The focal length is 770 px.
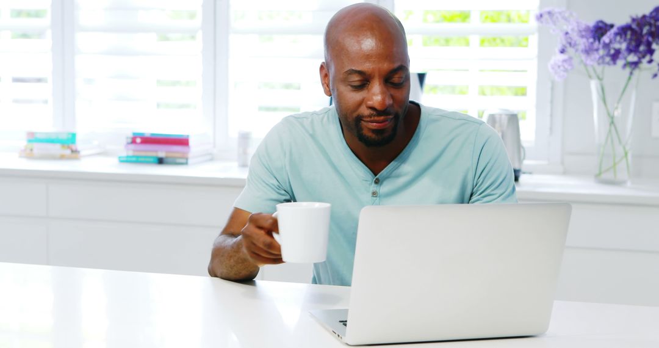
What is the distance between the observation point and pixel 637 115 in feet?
9.05

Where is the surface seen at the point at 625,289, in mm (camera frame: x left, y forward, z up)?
(-897, 2322, -351)

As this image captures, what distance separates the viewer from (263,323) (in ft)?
3.61

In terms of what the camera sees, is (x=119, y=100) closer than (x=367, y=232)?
No

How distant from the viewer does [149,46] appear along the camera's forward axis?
10.2 feet

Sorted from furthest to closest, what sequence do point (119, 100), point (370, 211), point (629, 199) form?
point (119, 100) → point (629, 199) → point (370, 211)

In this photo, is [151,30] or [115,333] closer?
[115,333]

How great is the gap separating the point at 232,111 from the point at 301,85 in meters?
0.31

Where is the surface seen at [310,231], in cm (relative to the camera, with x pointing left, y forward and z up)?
(3, 104, -8)

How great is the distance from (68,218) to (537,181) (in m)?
1.64

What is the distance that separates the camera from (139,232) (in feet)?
8.69

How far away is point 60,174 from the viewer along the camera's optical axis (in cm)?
267

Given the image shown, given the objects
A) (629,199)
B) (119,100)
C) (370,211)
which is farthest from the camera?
(119,100)

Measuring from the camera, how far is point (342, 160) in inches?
61.4

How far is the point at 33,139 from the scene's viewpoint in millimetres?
3006

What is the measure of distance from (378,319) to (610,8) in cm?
213

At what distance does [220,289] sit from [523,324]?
1.70 feet

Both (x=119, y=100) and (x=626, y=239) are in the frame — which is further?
(x=119, y=100)

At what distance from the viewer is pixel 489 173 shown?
5.01ft

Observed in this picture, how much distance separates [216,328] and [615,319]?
601 mm

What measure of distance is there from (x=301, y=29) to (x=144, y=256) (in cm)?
105

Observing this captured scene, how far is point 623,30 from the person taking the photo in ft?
7.91

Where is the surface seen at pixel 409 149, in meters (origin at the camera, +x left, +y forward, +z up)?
(-0.16, 1.55, 0.05)
